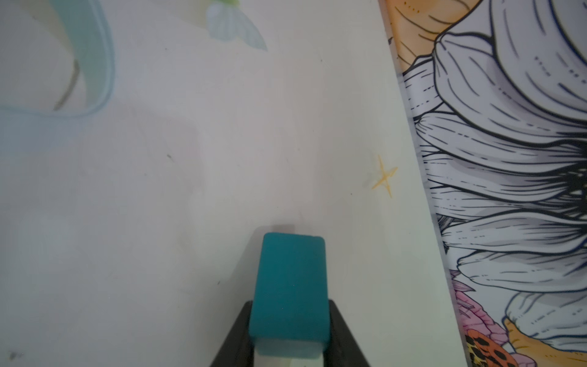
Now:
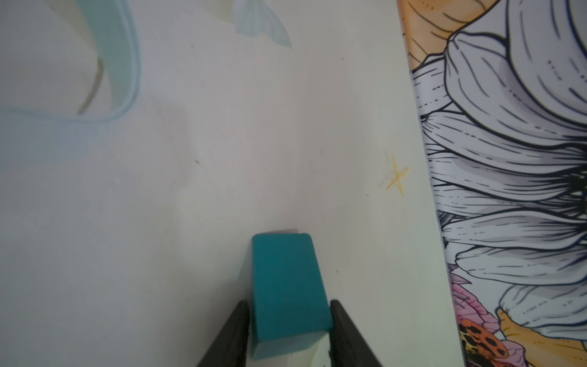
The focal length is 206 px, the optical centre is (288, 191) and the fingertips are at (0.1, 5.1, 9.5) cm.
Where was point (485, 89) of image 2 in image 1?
[475, 88]
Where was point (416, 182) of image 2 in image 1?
[407, 183]
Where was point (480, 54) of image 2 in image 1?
[467, 53]
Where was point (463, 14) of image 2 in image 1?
[448, 15]
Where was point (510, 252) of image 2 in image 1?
[512, 256]
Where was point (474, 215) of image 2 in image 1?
[473, 217]
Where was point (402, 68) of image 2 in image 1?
[388, 70]
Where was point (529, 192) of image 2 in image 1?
[527, 193]
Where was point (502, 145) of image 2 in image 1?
[496, 144]
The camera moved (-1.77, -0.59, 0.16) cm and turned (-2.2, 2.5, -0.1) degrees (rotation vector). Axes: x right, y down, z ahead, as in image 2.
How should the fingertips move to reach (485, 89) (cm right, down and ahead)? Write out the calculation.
Match in image 1: (475, 88)
Lens distortion: small
With the camera's turn undone = (475, 88) rotated by (2.2, -2.5, 0.1) degrees = (463, 82)
Disparity in x = 463 - 485 = -22 px
Pixels from centre = 463 - 288 = 175 px
Depth = (focal length * move right - pixels from centre * move ahead) / disparity = (206 * (-1.77) - 175 * 0.16) / (-22) = (-364.62 - 28) / (-22) = -392.62 / (-22) = 17.8 cm
Right of the camera ≈ 17.2 cm
Down from the camera ≈ -8.3 cm
From the fingertips = (right, down, depth) - fingertips = (17.2, -8.3, 17.8) - (0.1, 5.1, 9.5) = (17.1, -13.4, 8.3) cm
Would closing now pinch that exact spot? no
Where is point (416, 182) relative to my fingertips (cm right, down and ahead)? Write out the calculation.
Match in image 1: (407, 183)
Lens distortion: small
With the camera's turn undone = (407, 183) rotated by (2.2, -2.5, 0.1) degrees = (396, 176)
Disparity in x = 396 - 416 = -20 px
Pixels from centre = 396 - 288 = 108 px
Depth = (focal length * move right - pixels from centre * move ahead) / disparity = (206 * (-1.77) - 108 * 0.16) / (-20) = (-364.62 - 17.28) / (-20) = -381.9 / (-20) = 19.1 cm
Right of the camera = (x - centre x) * depth / focal length = (416 - 288) * 19.1 / 206 = 11.9 cm
Down from the camera = (y - centre y) * depth / focal length = (182 - 191) * 19.1 / 206 = -0.8 cm
From the fingertips = (right, down, depth) - fingertips = (11.9, -0.8, 19.1) - (0.1, 5.1, 9.5) = (11.8, -5.9, 9.6) cm
Would closing now pinch that exact spot? no
